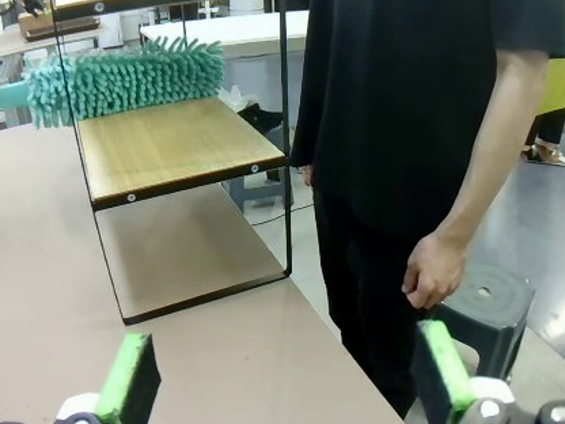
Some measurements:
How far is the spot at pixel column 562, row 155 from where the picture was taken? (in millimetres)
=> The spot at pixel column 562, row 155 sits about 2768 mm away.
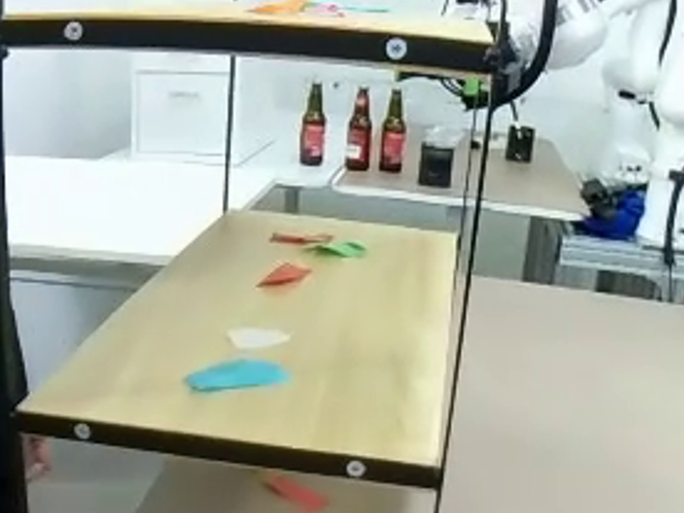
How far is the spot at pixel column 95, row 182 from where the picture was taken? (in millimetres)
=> The spot at pixel column 95, row 182 sits about 1579 mm away.
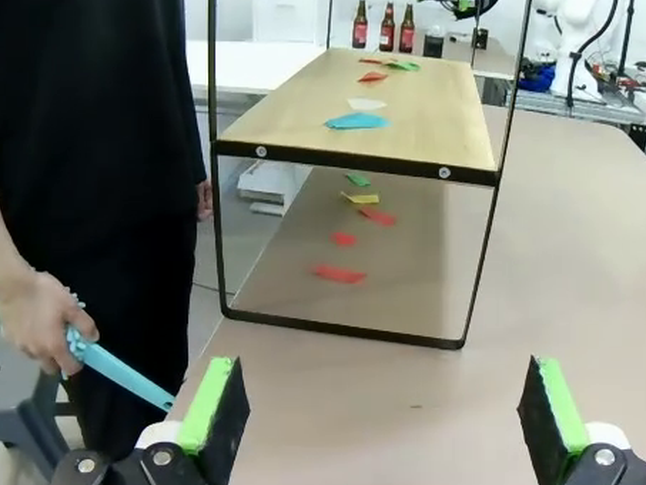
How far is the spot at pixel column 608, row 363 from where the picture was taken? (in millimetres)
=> The spot at pixel column 608, row 363 sits about 394 mm away.
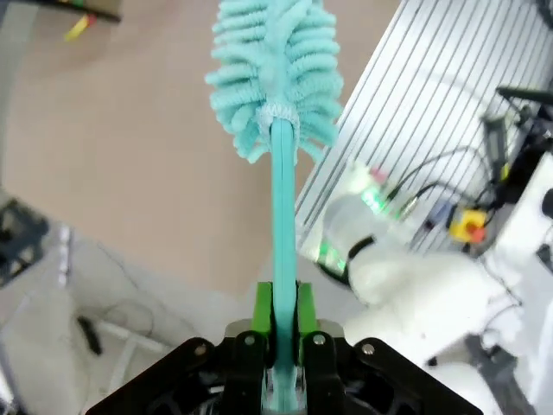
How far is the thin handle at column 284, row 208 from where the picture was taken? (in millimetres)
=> The thin handle at column 284, row 208 sits about 130 mm away.
